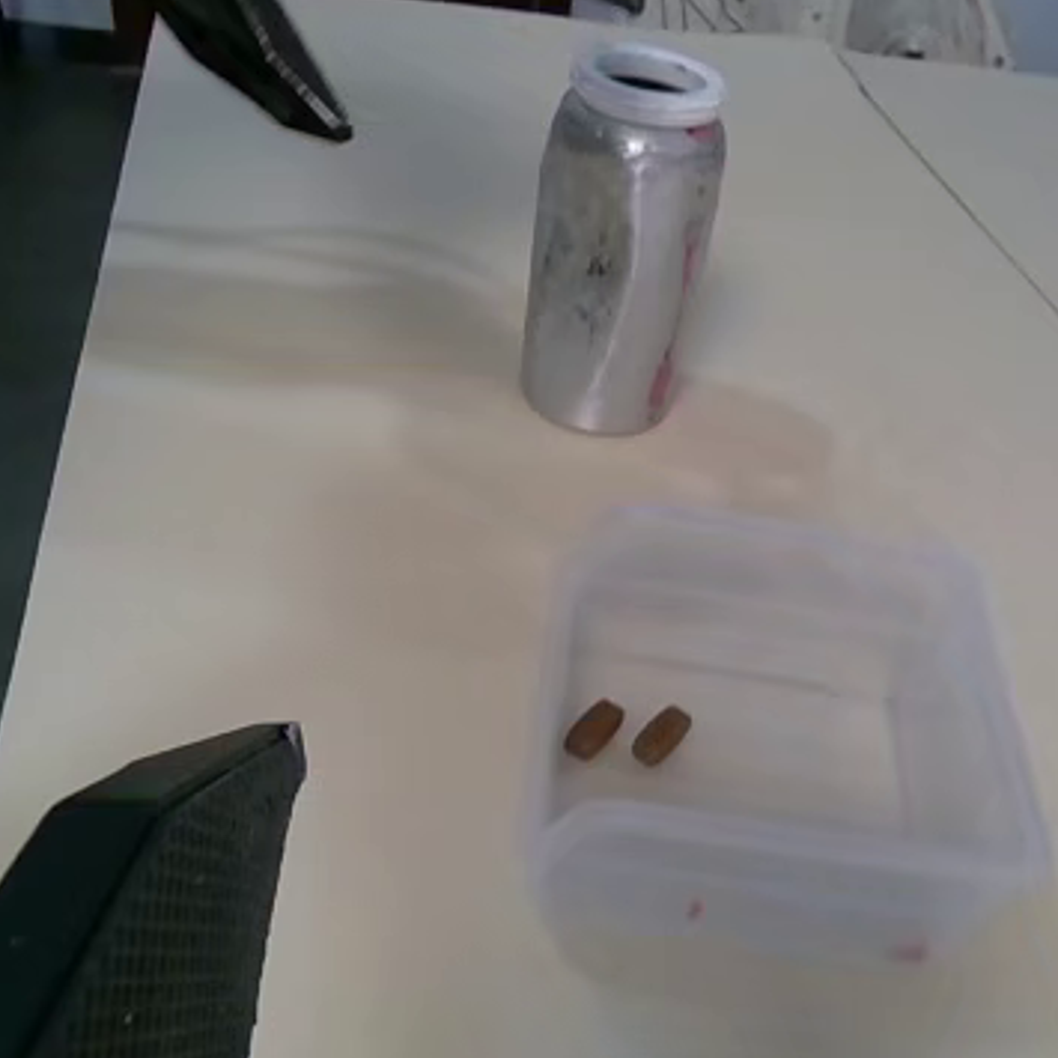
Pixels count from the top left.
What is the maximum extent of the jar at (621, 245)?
Roughly 0.127 m
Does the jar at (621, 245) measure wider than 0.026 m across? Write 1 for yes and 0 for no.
1
